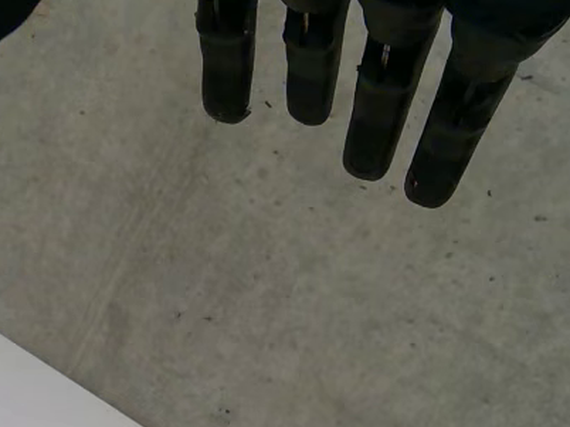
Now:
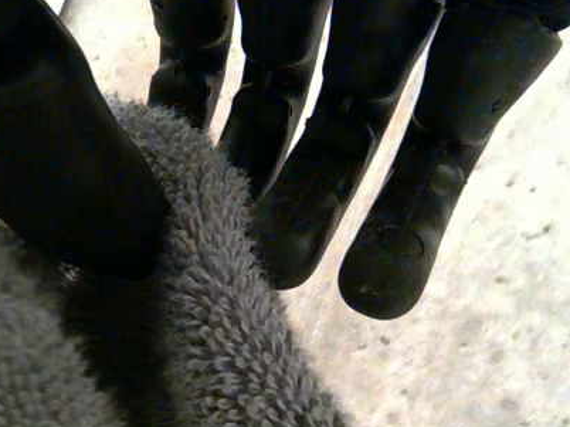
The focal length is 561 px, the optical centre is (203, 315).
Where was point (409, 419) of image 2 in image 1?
[275, 175]
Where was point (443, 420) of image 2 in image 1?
[302, 179]
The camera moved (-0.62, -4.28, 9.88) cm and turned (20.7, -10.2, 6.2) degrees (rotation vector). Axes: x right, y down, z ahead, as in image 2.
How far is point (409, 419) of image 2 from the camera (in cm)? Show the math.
Same point in image 1: (275, 175)
Lens distortion: small
Without the rotation = (275, 175) rotated by (-20.7, 10.2, -6.2) degrees = (373, 367)
Parallax in y = 367 - 419 = -52 px
Pixels from centre = 367 - 315 = 52 px
Depth = (focal length * move down - pixels from centre * move ahead) / parallax = (561 * (-4.28) - 52 * 9.88) / (-52) = (-2401.08 - 513.76) / (-52) = -2914.84 / (-52) = 56.1 cm
